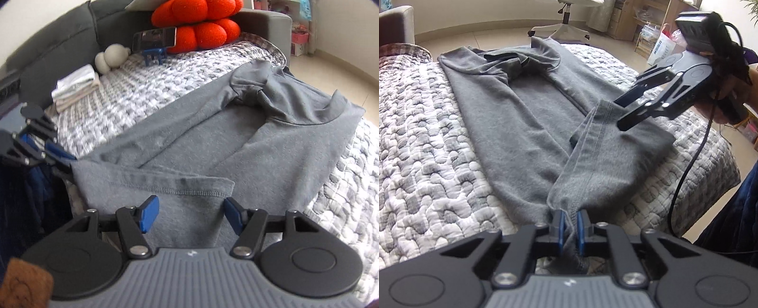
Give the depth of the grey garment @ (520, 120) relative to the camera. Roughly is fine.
278 millimetres

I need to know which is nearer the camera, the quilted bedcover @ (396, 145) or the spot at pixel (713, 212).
the quilted bedcover @ (396, 145)

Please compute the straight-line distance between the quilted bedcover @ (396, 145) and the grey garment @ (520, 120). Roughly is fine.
173 millimetres

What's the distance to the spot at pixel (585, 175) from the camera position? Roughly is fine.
208 millimetres

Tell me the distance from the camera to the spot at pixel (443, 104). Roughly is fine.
295 millimetres

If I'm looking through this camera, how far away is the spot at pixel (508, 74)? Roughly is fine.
353 millimetres

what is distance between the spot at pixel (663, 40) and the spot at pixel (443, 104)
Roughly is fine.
1866 millimetres

